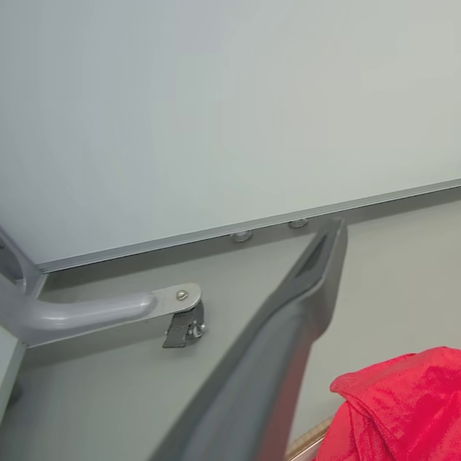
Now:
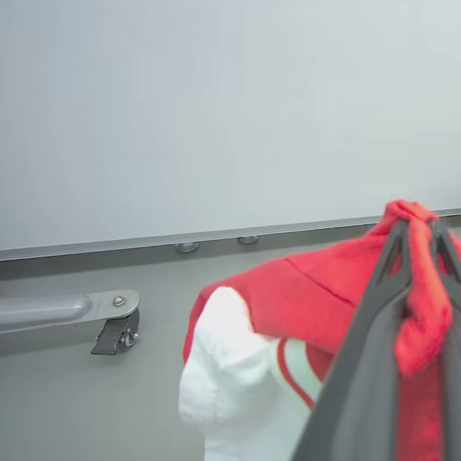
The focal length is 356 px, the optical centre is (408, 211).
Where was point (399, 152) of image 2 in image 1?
[440, 114]
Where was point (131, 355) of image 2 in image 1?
[200, 345]
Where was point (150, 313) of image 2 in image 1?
[213, 303]
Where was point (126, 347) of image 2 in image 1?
[194, 338]
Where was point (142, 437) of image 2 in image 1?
hidden
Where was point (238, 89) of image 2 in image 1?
[265, 66]
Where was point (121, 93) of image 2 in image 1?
[150, 87]
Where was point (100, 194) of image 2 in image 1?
[149, 193]
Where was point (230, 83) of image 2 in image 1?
[255, 61]
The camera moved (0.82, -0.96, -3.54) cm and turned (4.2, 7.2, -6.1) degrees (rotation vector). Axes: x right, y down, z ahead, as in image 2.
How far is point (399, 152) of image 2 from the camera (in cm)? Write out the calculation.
Match in image 1: (440, 114)
Lens distortion: small
Without the rotation = (440, 114) rotated by (-4.2, -7.2, 6.1) degrees = (404, 143)
Shift in y = 143 - 152 = -9 px, too small to triangulate
Depth ~ 65.3 cm
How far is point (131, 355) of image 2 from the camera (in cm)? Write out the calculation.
Match in image 1: (200, 345)
Lens distortion: too large to triangulate
Depth ~ 48.5 cm
